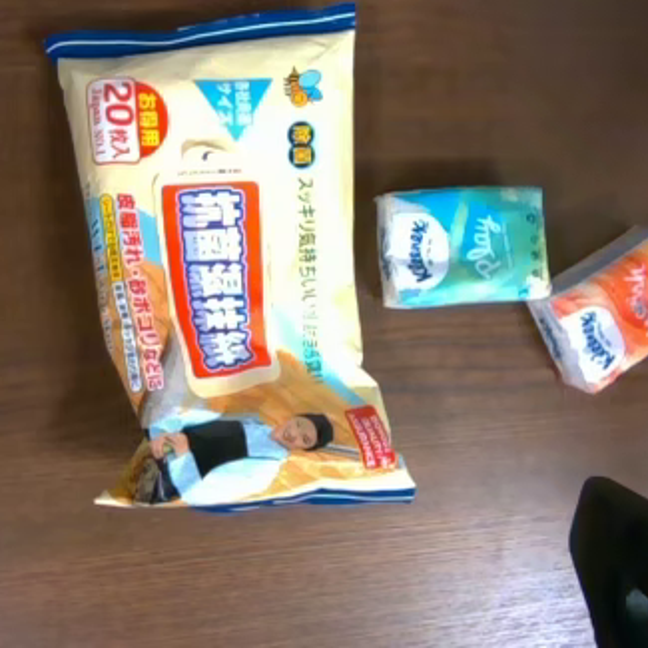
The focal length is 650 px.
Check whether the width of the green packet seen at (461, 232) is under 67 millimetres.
Yes
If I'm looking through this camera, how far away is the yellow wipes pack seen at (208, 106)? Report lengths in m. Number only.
0.276
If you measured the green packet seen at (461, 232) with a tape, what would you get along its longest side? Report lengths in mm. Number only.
78
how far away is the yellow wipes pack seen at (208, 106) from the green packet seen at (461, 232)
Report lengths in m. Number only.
0.127
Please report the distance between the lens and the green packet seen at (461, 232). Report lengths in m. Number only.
0.296
